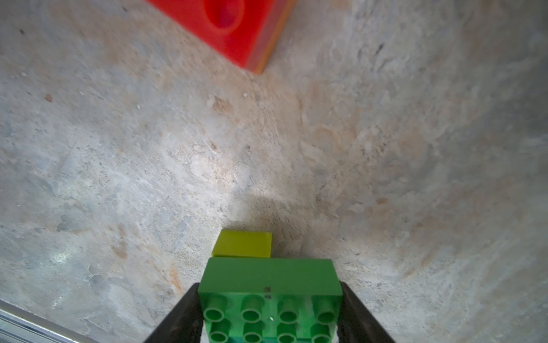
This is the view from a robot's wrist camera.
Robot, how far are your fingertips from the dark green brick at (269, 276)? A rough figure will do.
About 2 cm.
